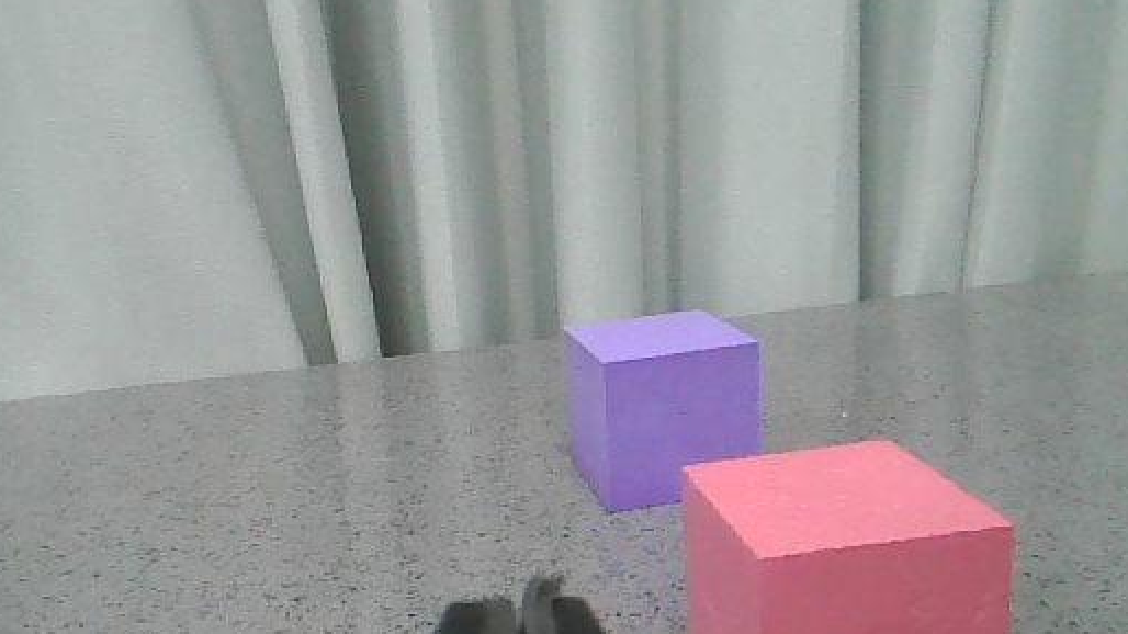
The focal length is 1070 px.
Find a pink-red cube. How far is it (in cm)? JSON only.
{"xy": [850, 573], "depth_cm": 24.0}
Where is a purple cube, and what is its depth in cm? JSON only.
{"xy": [666, 387], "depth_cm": 39.4}
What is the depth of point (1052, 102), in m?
0.665
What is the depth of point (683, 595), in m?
0.340
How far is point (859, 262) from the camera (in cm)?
68.8
